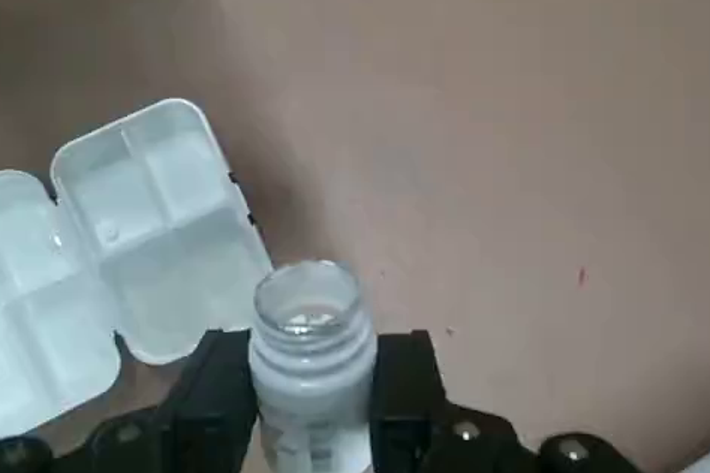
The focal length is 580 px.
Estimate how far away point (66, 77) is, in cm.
27.5
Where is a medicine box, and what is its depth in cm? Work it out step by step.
Pixel: (66, 262)
Edges: (6, 170), (97, 393)
Size in the image = sqrt((97 - 6)**2 + (393 - 170)**2) = 241 px
Real size ~ 10.8 cm
Distance from the camera = focal length * real size / size in the image = 580 * 10.8 / 241 = 26.0 cm
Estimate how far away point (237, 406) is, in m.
0.11
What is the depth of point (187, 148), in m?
0.27
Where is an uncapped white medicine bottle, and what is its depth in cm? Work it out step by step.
Pixel: (306, 370)
Edges: (252, 376), (372, 376)
Size in the image = 372 - 252 = 120 px
Real size ~ 2.5 cm
Distance from the camera = focal length * real size / size in the image = 580 * 2.5 / 120 = 12.1 cm
